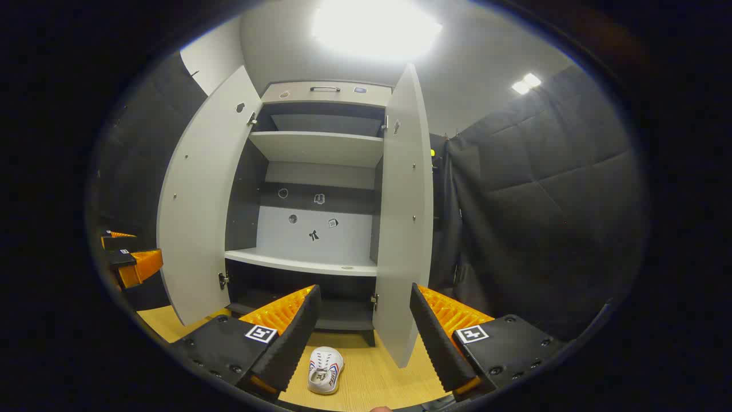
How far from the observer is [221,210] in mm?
386

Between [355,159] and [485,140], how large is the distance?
79.6cm

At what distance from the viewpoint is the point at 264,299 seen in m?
0.48

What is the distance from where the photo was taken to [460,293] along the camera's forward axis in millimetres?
928

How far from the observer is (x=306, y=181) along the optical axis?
0.73 m

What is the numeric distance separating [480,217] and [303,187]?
3.045 feet

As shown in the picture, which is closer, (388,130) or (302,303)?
(302,303)

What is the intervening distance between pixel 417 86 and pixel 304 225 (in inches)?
25.74

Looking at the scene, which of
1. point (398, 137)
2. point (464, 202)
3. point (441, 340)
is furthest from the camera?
point (464, 202)

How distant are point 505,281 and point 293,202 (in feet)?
3.51

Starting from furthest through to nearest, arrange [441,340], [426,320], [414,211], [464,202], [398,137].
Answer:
[464,202] → [398,137] → [414,211] → [426,320] → [441,340]

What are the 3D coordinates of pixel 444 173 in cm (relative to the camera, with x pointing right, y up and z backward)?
(54.0, 29.4, -117.9)

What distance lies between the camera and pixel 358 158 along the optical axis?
691 millimetres

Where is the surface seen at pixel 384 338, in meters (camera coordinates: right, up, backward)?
(0.036, -0.314, -0.301)

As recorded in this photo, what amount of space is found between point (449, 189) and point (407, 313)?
3.575ft

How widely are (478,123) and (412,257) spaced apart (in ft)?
3.79

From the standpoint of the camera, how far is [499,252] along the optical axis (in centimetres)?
71.4

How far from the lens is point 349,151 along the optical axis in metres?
0.63

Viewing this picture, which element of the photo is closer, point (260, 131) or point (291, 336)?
point (291, 336)

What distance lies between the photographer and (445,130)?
125.3 cm

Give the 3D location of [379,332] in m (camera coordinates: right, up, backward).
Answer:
(0.028, -0.335, -0.350)

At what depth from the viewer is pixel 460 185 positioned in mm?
1078

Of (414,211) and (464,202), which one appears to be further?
(464,202)
